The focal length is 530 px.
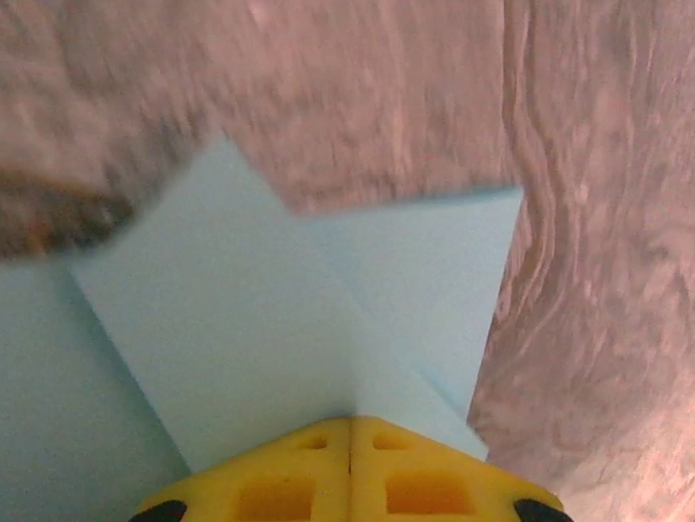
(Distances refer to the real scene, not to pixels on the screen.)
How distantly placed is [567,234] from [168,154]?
0.097 metres

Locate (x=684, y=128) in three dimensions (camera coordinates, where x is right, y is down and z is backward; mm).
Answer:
(93, -36, -144)

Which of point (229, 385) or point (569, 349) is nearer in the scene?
point (229, 385)

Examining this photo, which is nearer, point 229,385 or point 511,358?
point 229,385

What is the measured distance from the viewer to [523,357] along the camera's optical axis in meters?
0.131

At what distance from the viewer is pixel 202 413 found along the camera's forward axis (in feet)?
0.233

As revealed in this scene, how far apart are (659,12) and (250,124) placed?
0.100m

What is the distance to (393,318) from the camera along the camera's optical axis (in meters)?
0.090

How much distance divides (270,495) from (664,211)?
5.63 inches

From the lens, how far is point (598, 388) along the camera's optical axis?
18.1 cm

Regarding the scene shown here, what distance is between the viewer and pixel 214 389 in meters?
0.071

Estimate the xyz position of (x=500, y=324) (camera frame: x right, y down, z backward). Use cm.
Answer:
(3.4, 1.4, -11.7)

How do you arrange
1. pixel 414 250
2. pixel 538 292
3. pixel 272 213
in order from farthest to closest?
pixel 538 292 > pixel 414 250 > pixel 272 213

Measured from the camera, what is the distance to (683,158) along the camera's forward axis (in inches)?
5.97

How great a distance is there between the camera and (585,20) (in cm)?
9.5

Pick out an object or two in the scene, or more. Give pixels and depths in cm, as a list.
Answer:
- paper (265, 328): 7.2 cm

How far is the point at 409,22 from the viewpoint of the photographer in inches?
2.71

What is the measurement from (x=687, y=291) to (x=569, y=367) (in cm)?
8.8
